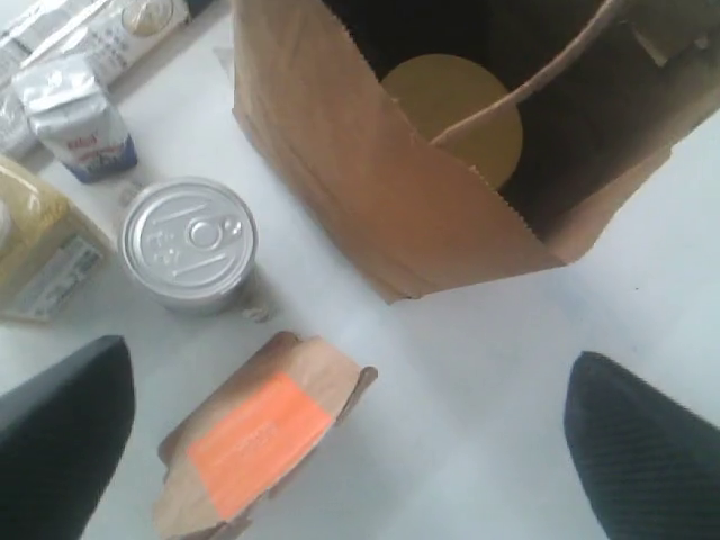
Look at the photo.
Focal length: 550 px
* **depth order the spot at pixel (224, 313) vs the spot at pixel (550, 441) - farther:** The spot at pixel (224, 313)
* **depth order the spot at pixel (460, 83) vs the spot at pixel (479, 425) - farther:** The spot at pixel (479, 425)
* **depth order the spot at pixel (46, 107) vs the spot at pixel (349, 501) - farther:** The spot at pixel (349, 501)
